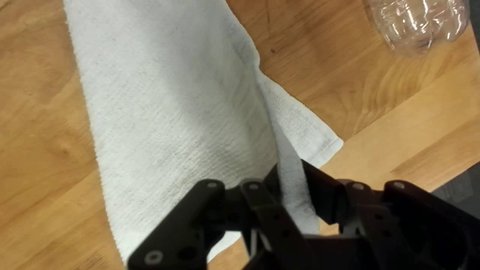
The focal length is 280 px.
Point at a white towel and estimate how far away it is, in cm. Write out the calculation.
Pixel: (195, 120)
Edge pixels: (91, 131), (296, 100)
Apparent size = sqrt((296 - 91)**2 + (131 - 100)**2) = 207 px
Real size ~ 21.2 cm
Depth = focal length * real size / apparent size = 280 * 21.2 / 207 = 28.7 cm
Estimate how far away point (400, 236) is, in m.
0.088
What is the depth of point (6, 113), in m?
0.257
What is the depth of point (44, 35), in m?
0.237
